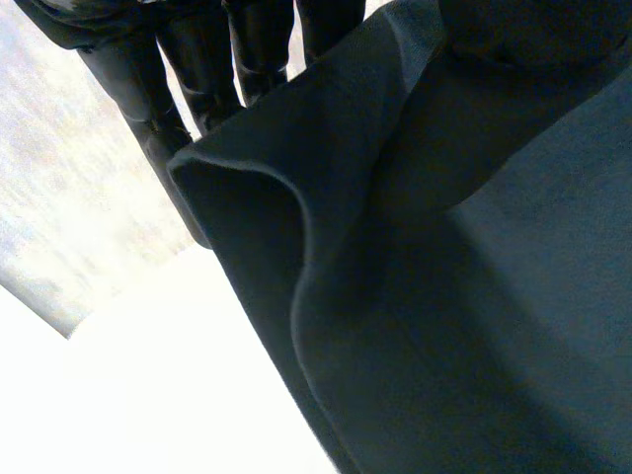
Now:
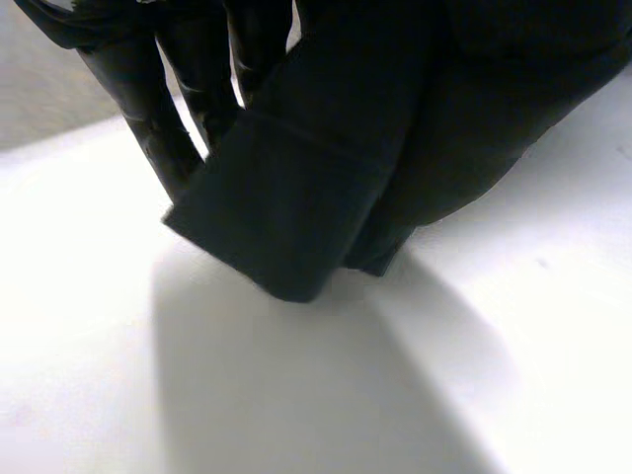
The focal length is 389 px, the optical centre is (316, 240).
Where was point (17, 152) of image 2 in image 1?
[148, 287]
